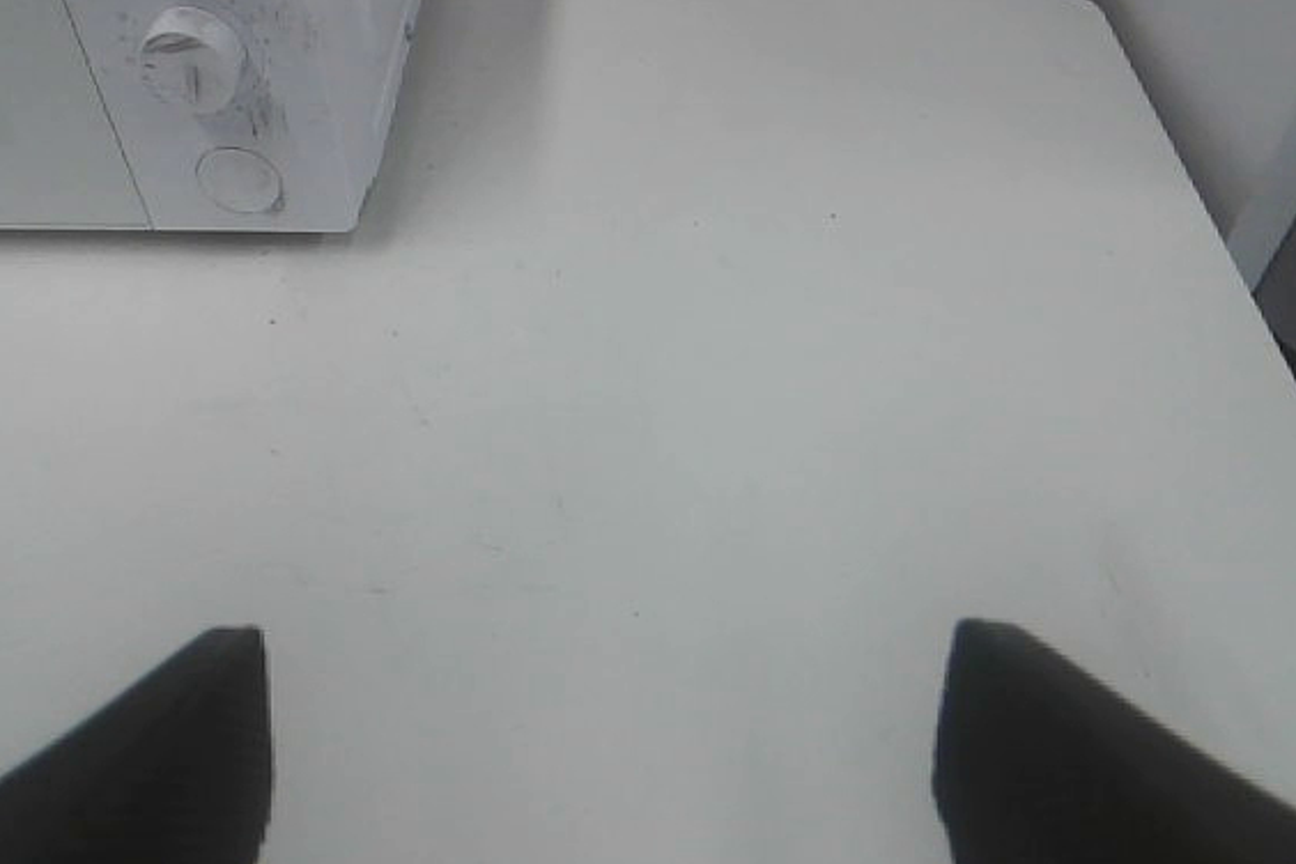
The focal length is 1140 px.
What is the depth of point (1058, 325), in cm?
50.2
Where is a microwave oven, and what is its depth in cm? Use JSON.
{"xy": [88, 63], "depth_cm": 46.3}
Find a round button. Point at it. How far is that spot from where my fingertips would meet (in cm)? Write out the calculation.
Where the fingertips would meet: at (603, 705), depth ≈ 12.0 cm
Round button: at (237, 178), depth ≈ 50.2 cm
Forward = object depth - fingertip depth = 50.2 - 12.0 = 38.2 cm
Right of the fingertips ≈ -15.9 cm
Down from the fingertips ≈ -13.1 cm
Total distance = √(forward² + right² + down²) = √(38.2² + (-15.9)² + (-13.1)²) = 43.4 cm
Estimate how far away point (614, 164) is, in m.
0.584
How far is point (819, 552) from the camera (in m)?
0.420
